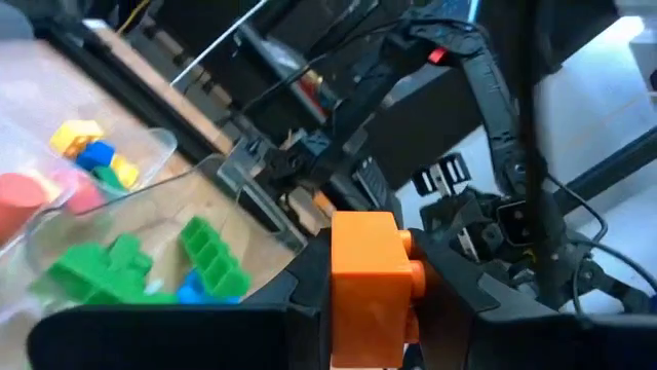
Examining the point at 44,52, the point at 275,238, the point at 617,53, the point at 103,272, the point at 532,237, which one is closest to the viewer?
the point at 103,272

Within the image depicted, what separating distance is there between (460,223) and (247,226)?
1.113ft

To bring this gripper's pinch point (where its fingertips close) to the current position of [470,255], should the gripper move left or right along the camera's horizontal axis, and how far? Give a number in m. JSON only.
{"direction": "right", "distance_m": 0.132}

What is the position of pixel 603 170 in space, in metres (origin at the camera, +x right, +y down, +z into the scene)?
(1.708, -0.116, 2.069)

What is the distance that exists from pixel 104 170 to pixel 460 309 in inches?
14.93

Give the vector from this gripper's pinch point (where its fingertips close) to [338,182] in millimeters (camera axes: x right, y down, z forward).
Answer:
(8, -36, 791)

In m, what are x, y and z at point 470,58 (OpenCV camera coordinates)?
(0.189, -0.177, 0.449)

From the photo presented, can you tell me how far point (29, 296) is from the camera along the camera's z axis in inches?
9.77

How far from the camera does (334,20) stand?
2768 millimetres

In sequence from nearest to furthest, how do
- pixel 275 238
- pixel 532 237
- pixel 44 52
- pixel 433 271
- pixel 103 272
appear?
pixel 433 271 → pixel 103 272 → pixel 532 237 → pixel 44 52 → pixel 275 238

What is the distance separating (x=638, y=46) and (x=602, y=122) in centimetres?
61.1

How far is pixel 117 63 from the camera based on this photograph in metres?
0.511

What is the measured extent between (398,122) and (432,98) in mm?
382

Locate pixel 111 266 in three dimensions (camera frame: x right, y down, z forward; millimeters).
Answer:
(-162, 57, 241)

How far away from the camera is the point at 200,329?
35mm

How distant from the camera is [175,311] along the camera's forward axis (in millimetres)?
35

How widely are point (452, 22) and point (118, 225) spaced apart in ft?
1.604

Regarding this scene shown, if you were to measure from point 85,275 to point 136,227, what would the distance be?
0.154 m

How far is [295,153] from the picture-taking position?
0.524 meters

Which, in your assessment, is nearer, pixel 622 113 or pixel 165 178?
pixel 165 178

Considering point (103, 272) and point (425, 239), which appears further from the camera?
point (103, 272)

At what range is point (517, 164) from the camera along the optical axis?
392mm

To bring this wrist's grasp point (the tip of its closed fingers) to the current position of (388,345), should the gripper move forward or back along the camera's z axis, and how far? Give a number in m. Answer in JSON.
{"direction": "back", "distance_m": 0.025}

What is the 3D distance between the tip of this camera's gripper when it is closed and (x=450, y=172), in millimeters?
269

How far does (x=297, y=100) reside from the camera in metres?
0.845

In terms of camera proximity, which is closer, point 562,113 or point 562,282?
point 562,282

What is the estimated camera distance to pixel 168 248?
1.253 feet
